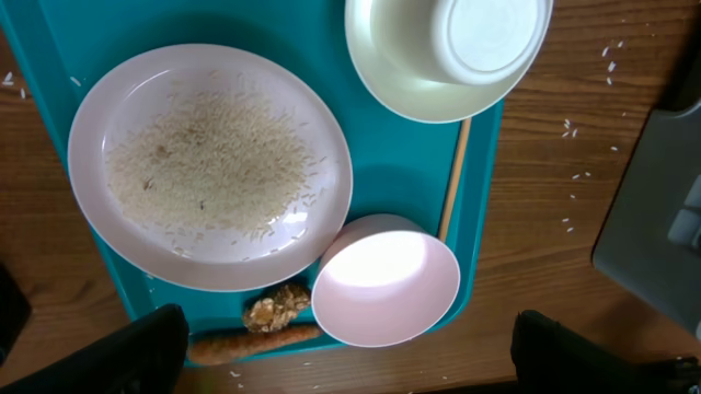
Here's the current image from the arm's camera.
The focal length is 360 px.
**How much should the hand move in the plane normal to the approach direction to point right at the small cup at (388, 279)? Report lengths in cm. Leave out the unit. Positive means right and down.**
3.5, 14.3

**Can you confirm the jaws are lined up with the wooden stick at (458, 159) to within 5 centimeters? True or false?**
false

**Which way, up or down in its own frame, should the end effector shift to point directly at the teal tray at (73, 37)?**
up

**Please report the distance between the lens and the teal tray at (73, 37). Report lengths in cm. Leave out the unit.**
21.2

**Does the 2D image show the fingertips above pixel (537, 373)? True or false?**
true

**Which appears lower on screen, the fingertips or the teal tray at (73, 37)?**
the fingertips

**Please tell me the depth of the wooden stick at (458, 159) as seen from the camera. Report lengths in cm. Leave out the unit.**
28.5

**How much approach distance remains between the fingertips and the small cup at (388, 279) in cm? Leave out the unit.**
19.5

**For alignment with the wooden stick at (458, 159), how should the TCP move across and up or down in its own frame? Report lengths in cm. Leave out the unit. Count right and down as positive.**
8.6, 2.5

